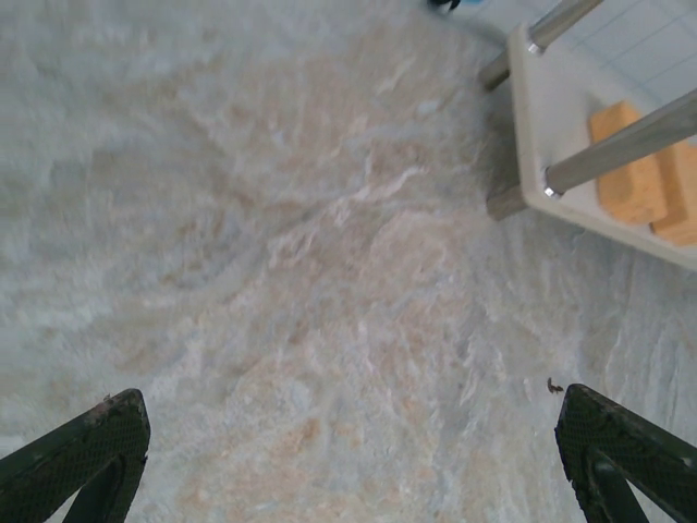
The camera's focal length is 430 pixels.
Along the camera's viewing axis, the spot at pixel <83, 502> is 8.0 centimetres out.
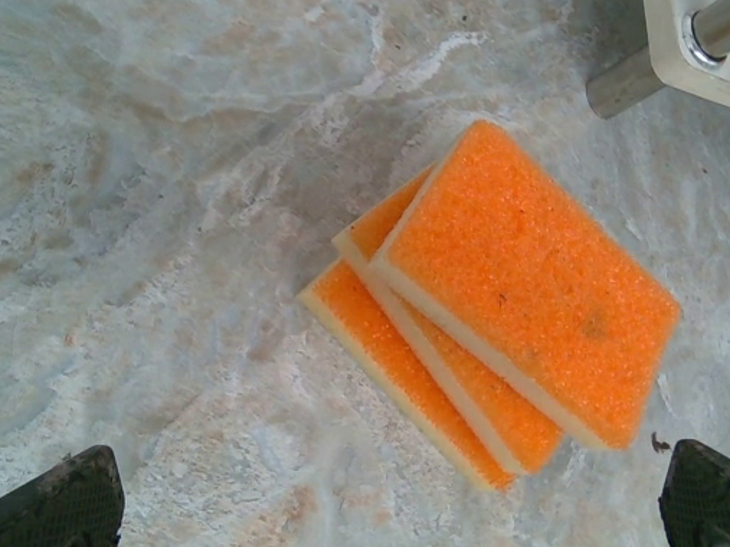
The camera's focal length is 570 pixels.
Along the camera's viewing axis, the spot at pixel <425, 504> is 23.1 centimetres out.
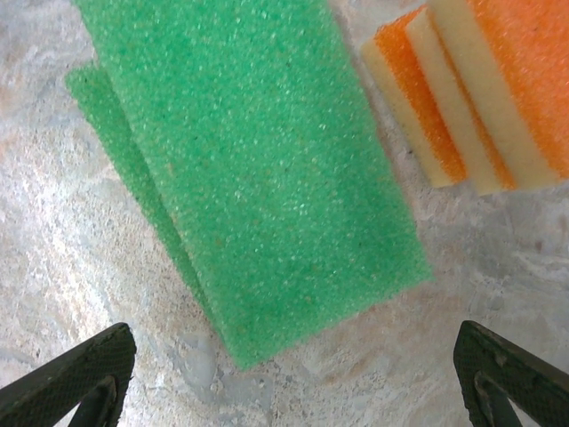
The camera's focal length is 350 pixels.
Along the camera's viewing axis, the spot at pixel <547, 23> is 9.2 centimetres out.
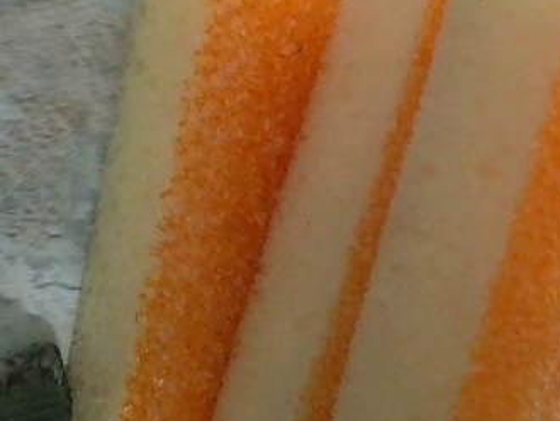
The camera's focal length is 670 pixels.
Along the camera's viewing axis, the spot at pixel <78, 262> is 10.1 centimetres out.
